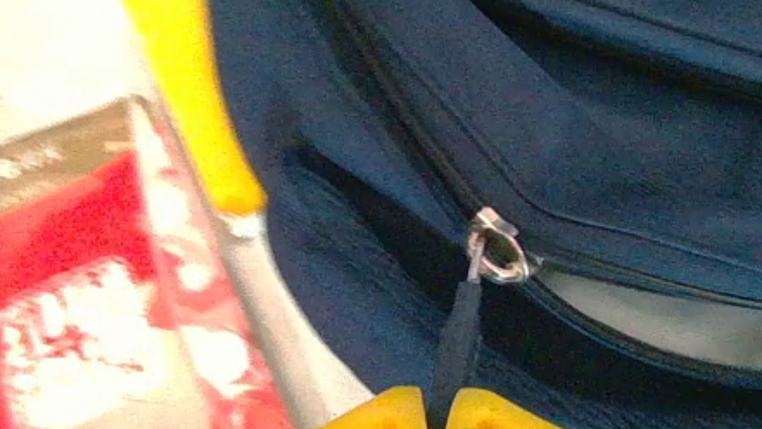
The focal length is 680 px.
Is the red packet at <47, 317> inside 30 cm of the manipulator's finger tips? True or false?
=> true
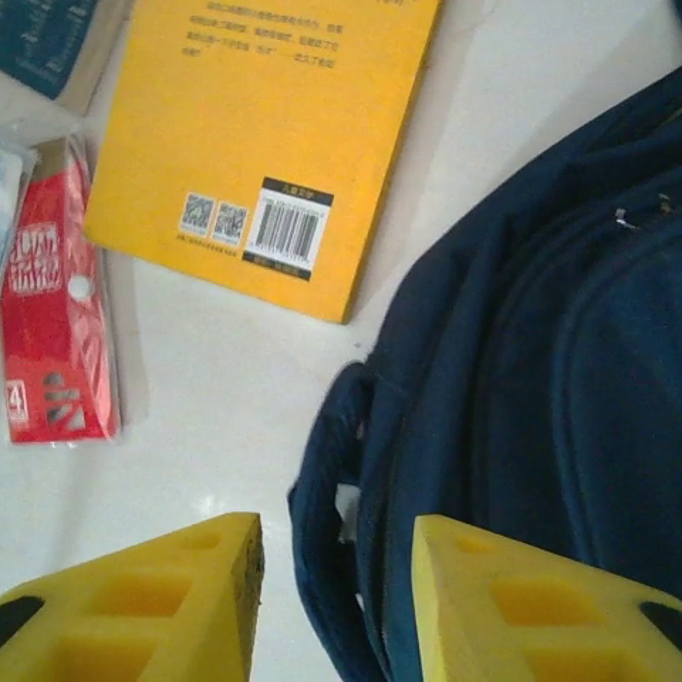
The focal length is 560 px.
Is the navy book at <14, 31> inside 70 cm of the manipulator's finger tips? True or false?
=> true
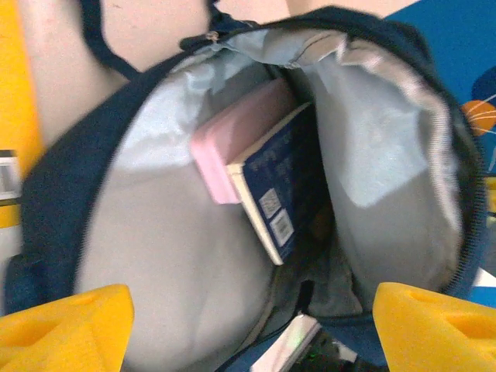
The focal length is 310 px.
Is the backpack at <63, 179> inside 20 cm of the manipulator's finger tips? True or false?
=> true
